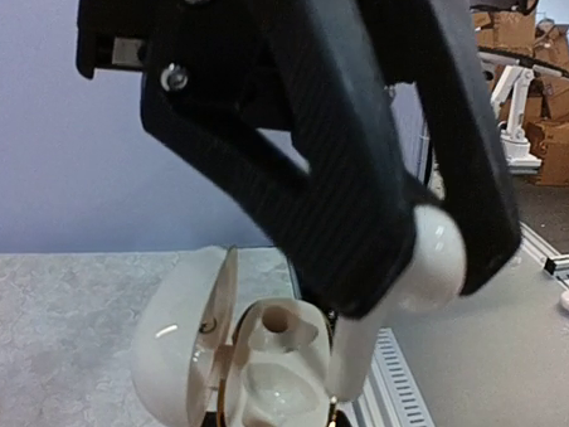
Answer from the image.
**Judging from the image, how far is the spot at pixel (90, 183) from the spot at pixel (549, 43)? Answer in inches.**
162.9

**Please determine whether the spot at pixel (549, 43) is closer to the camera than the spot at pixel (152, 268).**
No

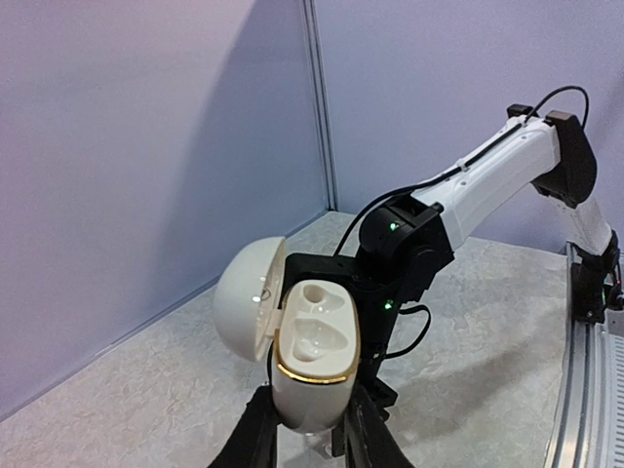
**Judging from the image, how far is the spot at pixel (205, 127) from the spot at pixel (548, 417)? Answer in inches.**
32.1

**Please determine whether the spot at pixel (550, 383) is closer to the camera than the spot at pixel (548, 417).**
No

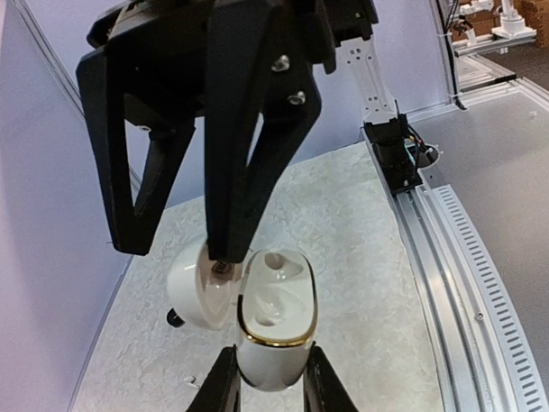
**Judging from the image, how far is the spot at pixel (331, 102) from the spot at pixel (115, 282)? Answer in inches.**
30.9

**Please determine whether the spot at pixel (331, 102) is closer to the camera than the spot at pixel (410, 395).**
No

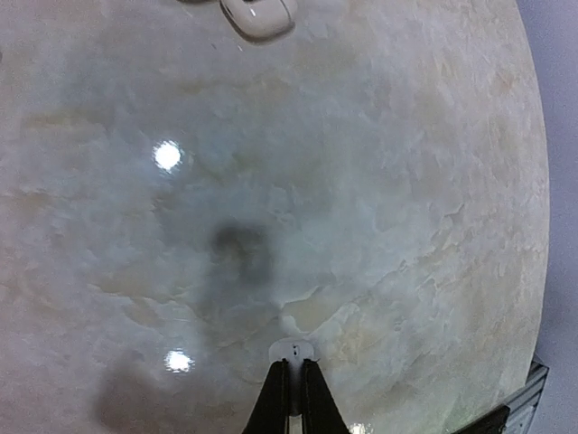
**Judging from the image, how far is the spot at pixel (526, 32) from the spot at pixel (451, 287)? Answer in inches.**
15.5

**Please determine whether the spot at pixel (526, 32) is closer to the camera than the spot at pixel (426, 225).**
No

